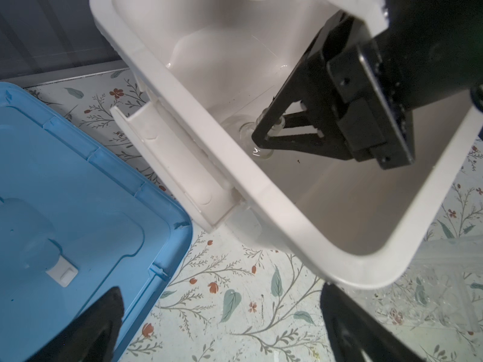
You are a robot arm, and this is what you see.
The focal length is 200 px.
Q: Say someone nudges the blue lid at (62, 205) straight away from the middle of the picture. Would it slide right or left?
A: left
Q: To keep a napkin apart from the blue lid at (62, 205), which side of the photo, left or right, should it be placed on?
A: right
